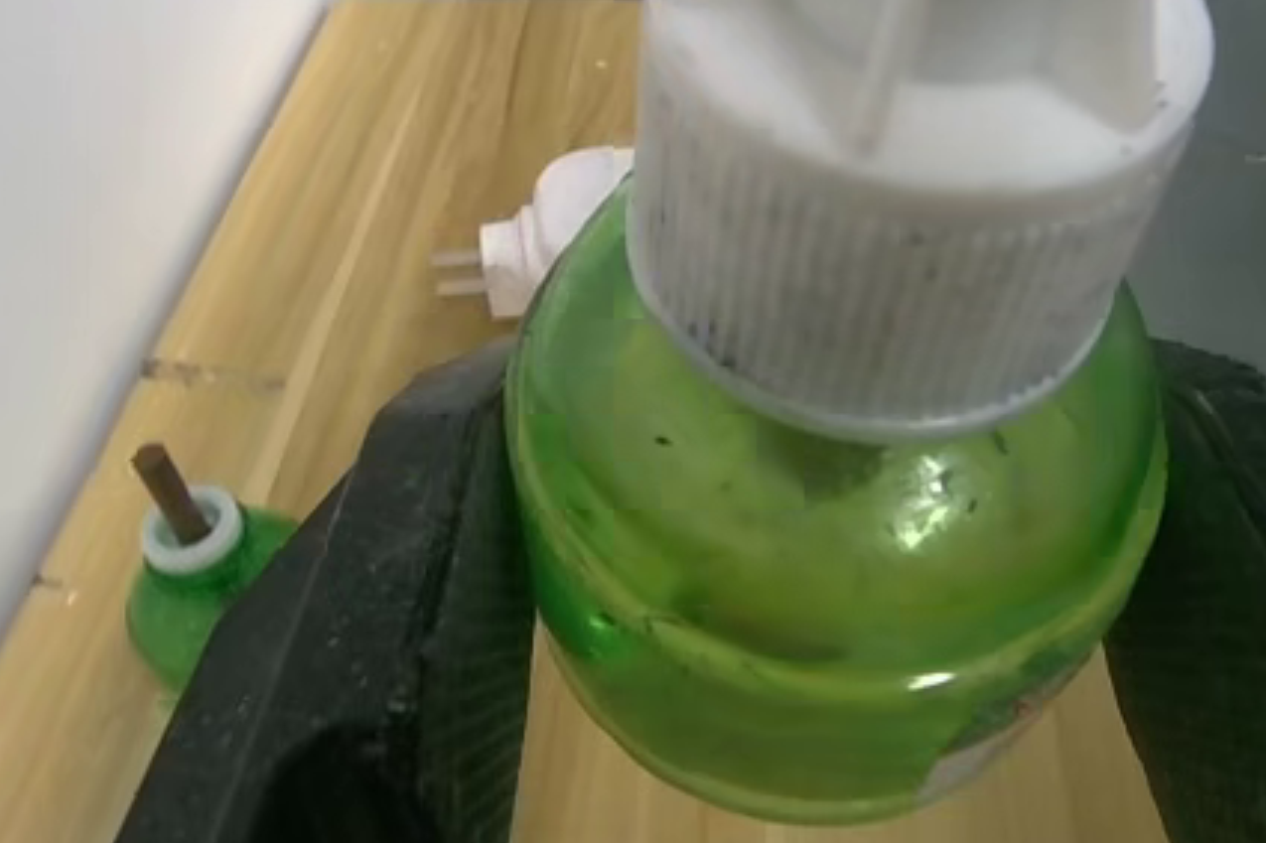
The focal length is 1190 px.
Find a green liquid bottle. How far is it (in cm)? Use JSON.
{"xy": [811, 627], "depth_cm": 6.3}
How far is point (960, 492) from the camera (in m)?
0.064
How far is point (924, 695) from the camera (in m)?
0.064
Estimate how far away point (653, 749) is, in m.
0.076
